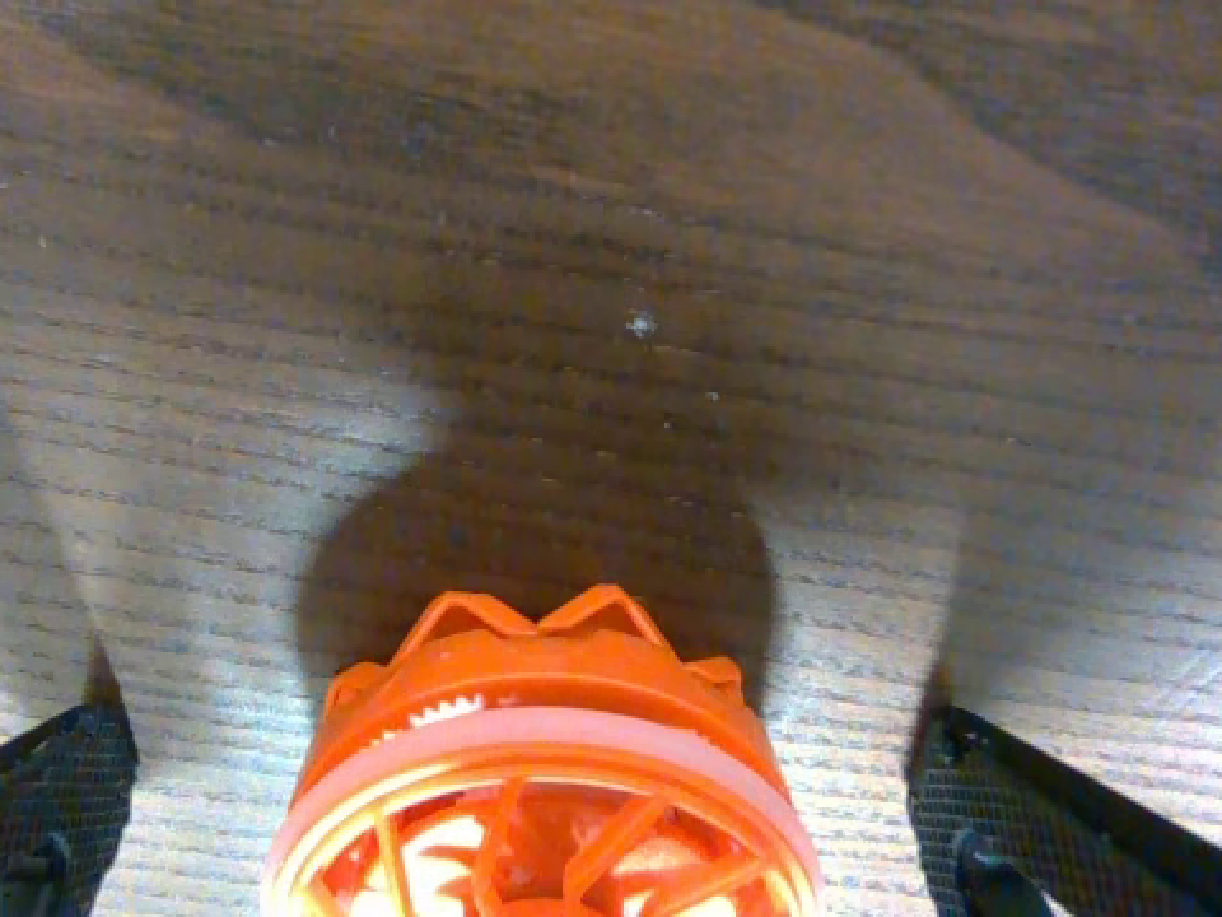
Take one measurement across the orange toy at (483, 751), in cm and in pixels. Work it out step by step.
Physical size ~ 4.3 cm
Opposite edges: (311, 751), (772, 751)
Size in the image = 772 - 311 = 461 px
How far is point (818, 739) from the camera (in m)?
0.099
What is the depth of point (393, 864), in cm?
7.4
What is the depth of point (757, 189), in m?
0.071
